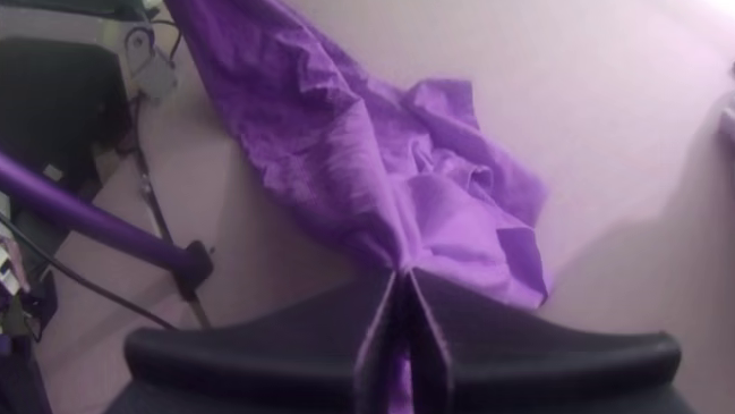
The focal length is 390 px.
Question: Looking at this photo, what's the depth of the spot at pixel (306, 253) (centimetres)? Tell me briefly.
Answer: It's about 36.4 cm away.

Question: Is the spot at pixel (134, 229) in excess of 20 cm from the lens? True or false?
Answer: True

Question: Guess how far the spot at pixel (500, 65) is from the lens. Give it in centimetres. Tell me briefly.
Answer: Approximately 37.2 cm.

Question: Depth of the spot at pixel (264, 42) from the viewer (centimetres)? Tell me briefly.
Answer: Approximately 35.8 cm.

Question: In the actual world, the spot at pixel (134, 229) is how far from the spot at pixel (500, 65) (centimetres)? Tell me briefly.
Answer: About 39.8 cm, straight-line.

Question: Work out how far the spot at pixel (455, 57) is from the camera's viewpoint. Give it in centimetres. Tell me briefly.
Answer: Looks like 39.2 cm.

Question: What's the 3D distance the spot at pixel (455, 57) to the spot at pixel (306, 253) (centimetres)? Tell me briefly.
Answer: Around 25.8 cm, point to point.

